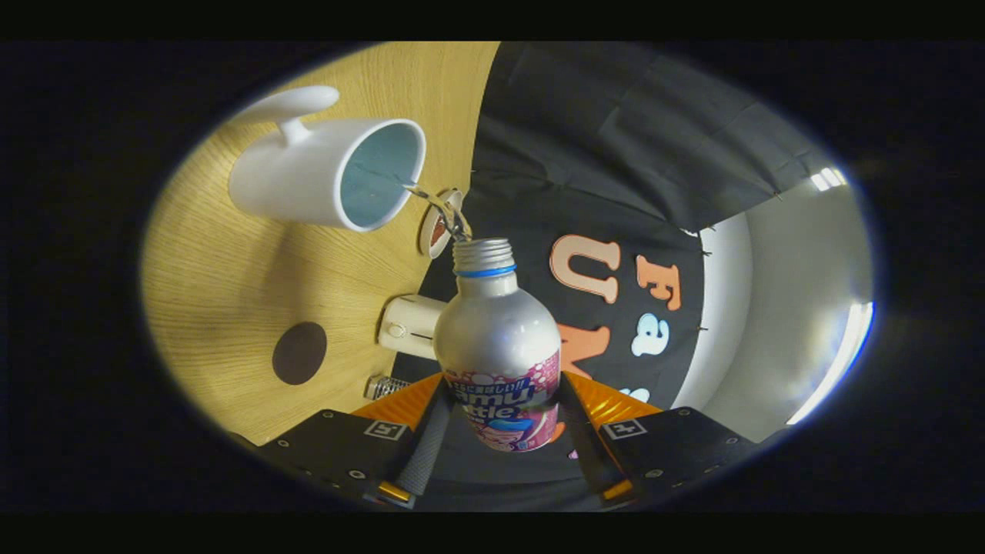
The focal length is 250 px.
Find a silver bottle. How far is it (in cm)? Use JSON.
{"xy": [497, 337], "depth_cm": 10.5}
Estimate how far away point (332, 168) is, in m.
0.074
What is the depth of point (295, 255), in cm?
16.7
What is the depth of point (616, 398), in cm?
10.1
